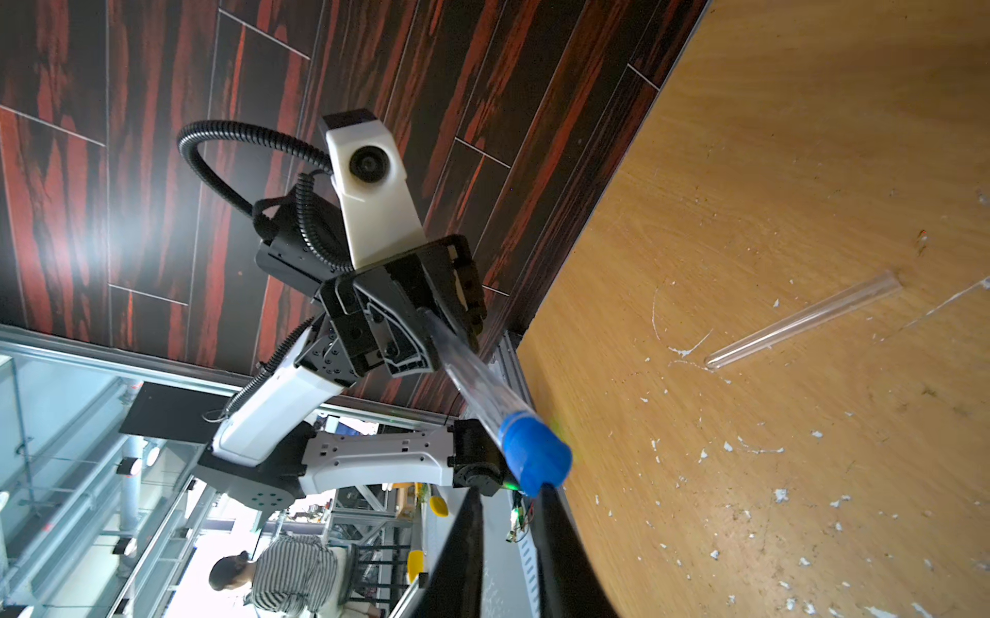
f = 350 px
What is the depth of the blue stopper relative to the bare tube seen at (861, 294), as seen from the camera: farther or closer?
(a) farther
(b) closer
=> (b)
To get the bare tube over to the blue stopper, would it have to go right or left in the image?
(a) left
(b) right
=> (a)
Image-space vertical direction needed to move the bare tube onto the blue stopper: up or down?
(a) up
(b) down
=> (b)
